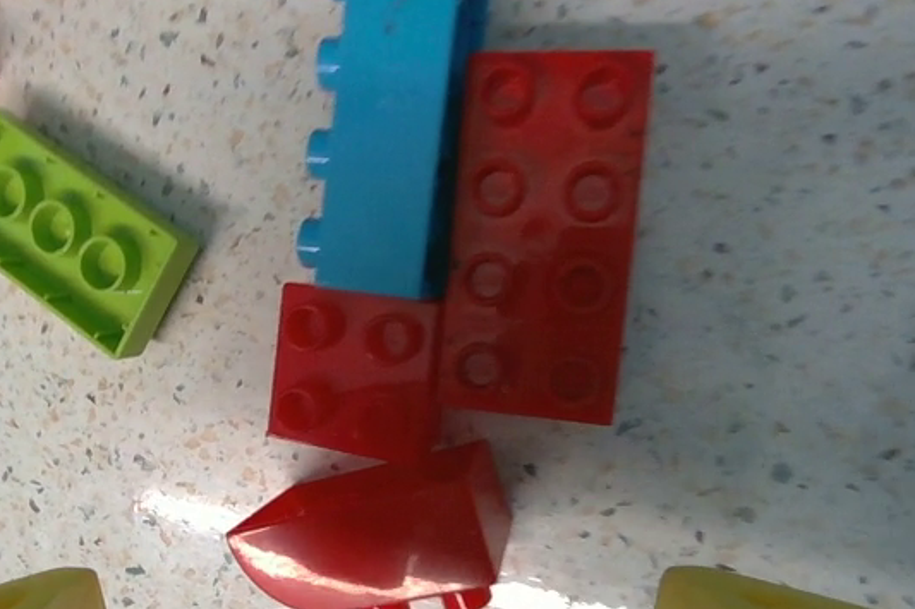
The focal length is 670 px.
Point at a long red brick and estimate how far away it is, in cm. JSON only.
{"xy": [546, 234], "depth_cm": 11.6}
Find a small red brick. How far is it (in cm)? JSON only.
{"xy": [357, 371], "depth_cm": 12.7}
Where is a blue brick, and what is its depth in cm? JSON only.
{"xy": [392, 105], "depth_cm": 11.1}
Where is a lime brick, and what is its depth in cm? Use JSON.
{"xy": [66, 251], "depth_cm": 15.4}
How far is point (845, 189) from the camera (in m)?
0.120
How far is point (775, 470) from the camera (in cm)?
12.7
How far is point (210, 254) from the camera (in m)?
0.158
